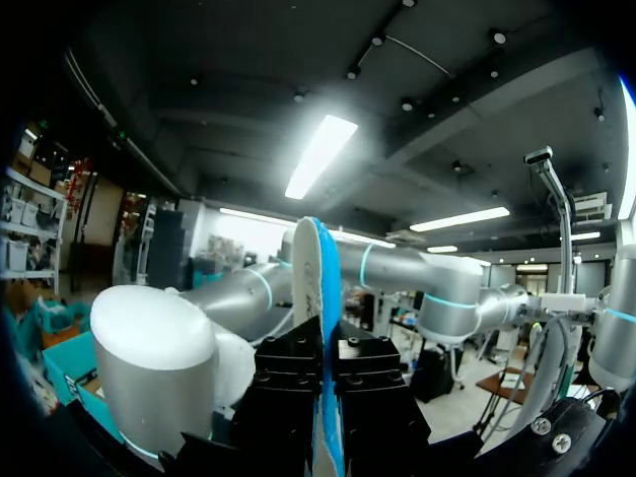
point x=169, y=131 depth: 9 feet.
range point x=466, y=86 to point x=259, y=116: 8 feet.
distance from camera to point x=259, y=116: 8 feet.
